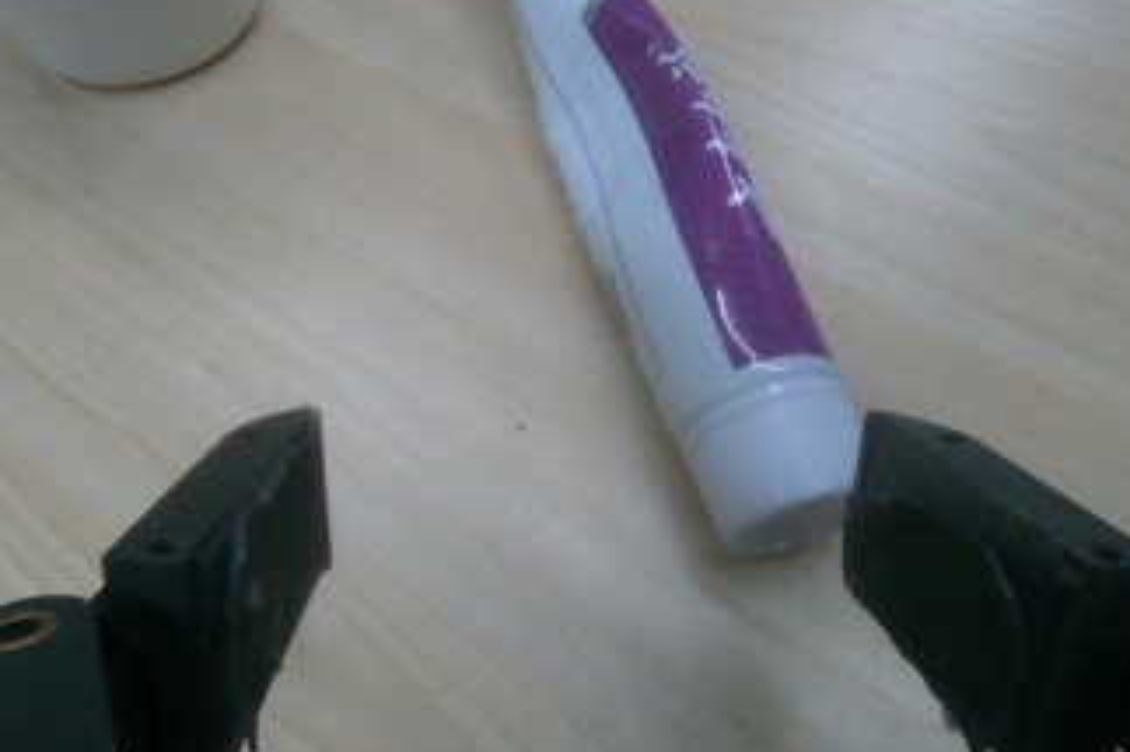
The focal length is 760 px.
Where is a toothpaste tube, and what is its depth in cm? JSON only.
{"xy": [662, 201], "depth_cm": 13.8}
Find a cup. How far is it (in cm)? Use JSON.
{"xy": [113, 33], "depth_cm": 19.4}
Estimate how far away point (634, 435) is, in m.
0.147
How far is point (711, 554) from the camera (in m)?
0.134
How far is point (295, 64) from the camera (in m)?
0.212
